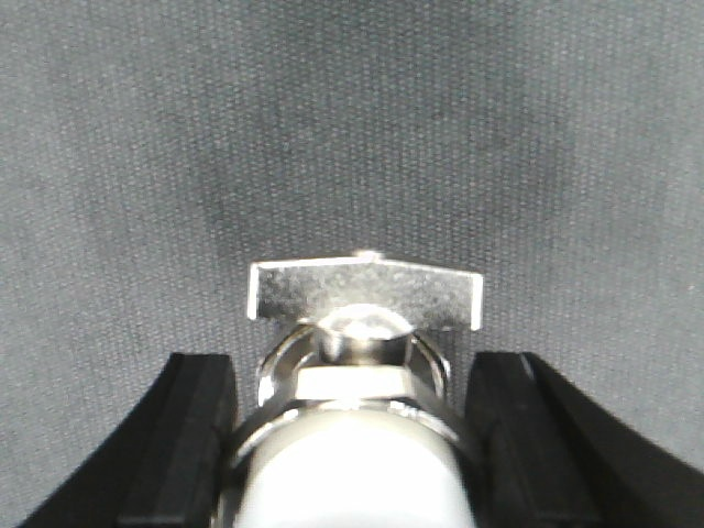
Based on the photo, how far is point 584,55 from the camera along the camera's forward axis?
140mm

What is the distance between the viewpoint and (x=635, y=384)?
0.16m

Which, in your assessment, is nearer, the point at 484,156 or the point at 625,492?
the point at 625,492

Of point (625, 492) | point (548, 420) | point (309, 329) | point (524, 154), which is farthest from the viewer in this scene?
point (524, 154)

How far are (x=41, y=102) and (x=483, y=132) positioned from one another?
0.384 ft

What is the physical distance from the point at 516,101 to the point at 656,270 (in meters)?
0.06

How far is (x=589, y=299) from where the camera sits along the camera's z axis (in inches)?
6.10

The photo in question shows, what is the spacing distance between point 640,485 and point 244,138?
11.7 cm

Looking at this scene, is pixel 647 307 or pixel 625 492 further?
pixel 647 307

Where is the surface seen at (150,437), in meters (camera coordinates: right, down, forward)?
(-0.030, 0.029, 0.083)

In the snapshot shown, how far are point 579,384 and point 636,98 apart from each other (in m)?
0.08

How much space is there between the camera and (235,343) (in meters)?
0.16

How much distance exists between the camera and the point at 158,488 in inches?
2.89

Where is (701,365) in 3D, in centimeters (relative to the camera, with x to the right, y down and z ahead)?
(10.2, 3.5, 15.9)

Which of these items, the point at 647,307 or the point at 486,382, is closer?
the point at 486,382

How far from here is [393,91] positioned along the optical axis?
0.14 metres

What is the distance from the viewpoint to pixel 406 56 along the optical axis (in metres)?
0.14

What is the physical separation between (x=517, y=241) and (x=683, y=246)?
4.5cm

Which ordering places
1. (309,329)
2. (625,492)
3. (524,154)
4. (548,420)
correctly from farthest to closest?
1. (524,154)
2. (309,329)
3. (548,420)
4. (625,492)

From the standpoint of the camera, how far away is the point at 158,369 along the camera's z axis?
0.536 feet

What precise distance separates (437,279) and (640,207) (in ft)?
0.26

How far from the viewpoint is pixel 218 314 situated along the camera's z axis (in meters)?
0.16

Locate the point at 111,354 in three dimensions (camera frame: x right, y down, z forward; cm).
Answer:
(-7.1, 3.2, 16.2)
